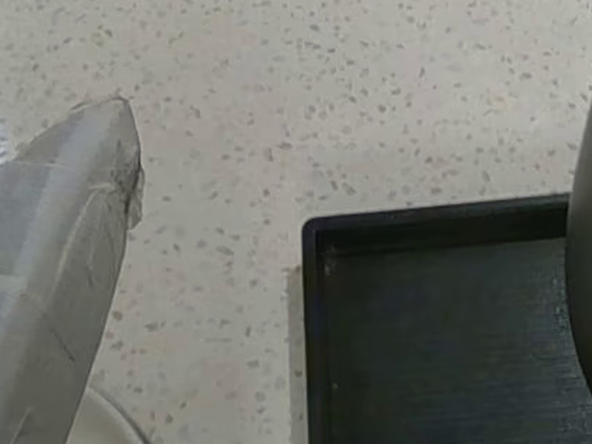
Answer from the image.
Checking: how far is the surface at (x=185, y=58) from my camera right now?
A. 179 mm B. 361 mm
B
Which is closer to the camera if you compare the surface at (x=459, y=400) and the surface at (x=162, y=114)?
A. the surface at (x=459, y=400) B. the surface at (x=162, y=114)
A
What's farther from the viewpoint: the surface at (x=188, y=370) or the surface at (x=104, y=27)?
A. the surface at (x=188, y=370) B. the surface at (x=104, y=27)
B
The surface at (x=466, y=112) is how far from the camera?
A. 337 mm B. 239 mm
A
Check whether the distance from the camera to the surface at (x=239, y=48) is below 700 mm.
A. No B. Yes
B
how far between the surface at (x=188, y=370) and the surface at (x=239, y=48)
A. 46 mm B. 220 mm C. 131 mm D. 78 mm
C
